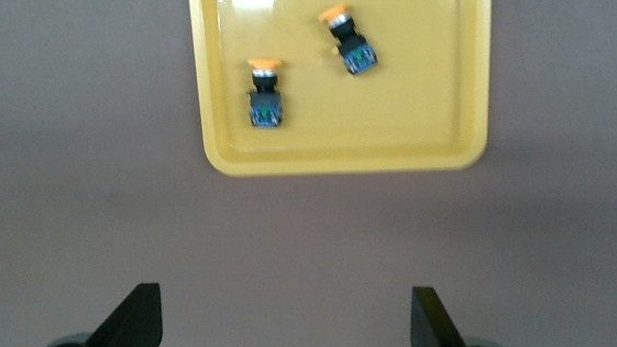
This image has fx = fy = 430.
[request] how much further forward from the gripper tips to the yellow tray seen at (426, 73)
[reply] 0.356 m
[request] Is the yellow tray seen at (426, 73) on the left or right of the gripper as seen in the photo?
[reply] right
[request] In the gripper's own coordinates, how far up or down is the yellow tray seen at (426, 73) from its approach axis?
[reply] up 0.099 m
